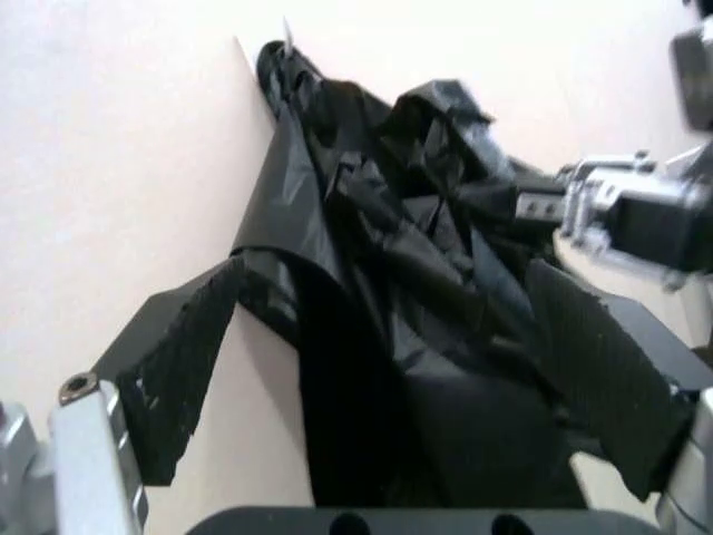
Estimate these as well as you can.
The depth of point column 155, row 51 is 0.276 metres.
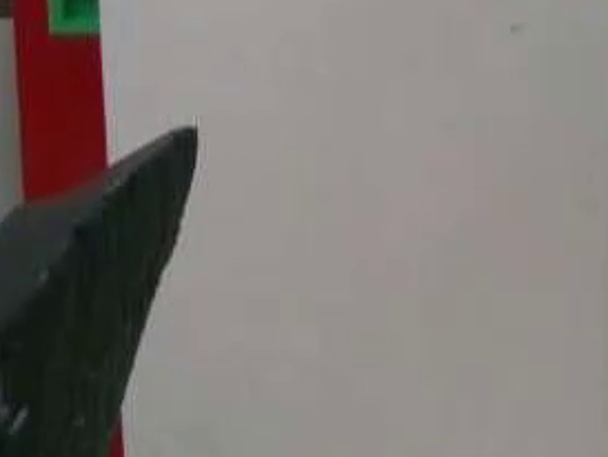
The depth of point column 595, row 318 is 0.438 metres.
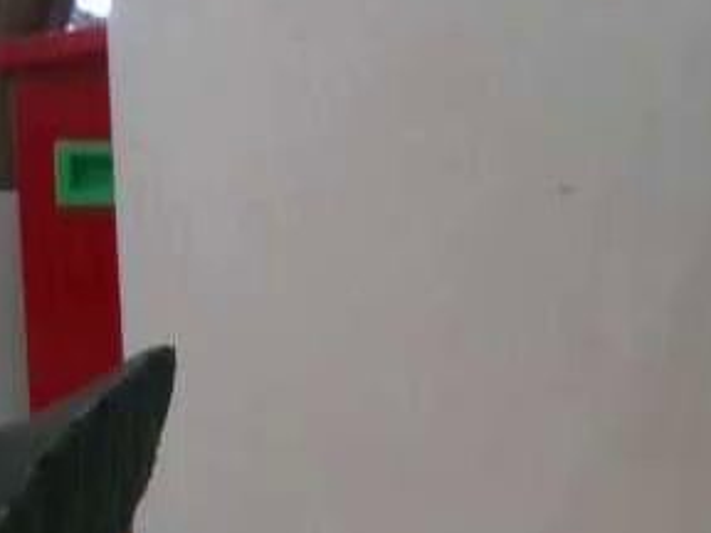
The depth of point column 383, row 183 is 0.467 metres.
